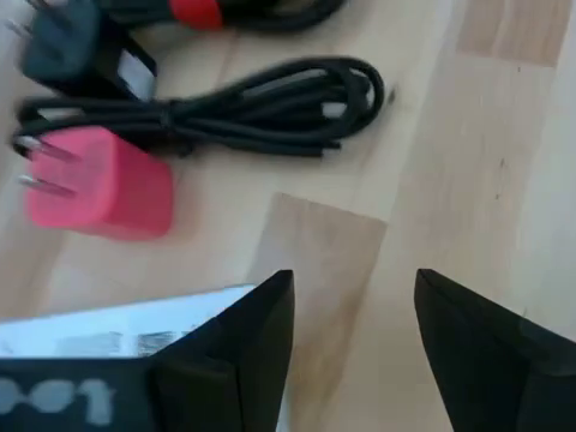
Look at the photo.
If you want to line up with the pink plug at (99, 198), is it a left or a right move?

For the pink plug at (99, 198), it's left.

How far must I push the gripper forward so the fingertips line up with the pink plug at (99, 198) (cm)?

Looks like 2.5cm.

